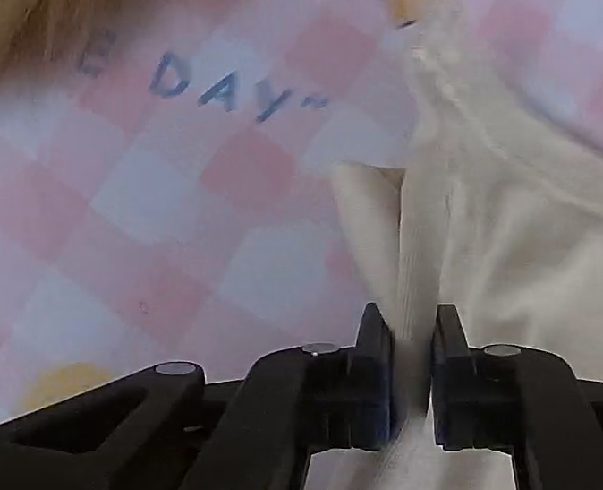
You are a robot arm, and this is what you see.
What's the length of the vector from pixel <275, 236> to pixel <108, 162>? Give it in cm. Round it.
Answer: 5 cm
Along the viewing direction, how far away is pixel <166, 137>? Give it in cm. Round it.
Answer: 16 cm
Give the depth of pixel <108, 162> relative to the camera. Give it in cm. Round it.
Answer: 16 cm
